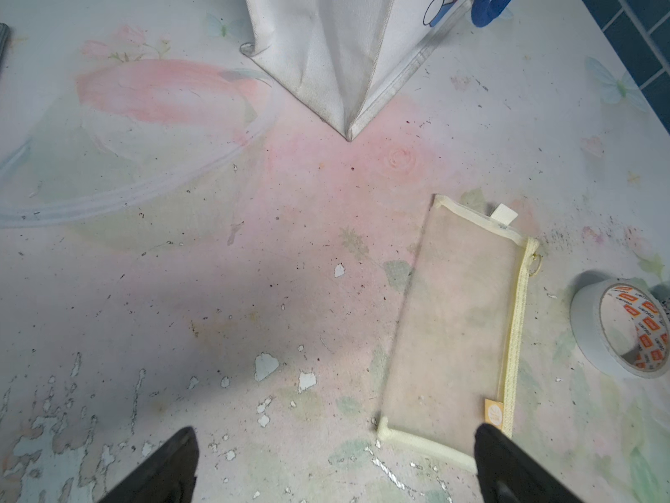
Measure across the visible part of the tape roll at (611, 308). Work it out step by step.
Actual size ≈ 9.1 cm
Edges: (621, 377), (623, 280)
Size in the image = sqrt((623 - 621)^2 + (377 - 280)^2) = 97 px
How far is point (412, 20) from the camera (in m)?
0.257
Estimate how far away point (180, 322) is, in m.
0.226
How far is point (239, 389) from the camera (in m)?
0.220
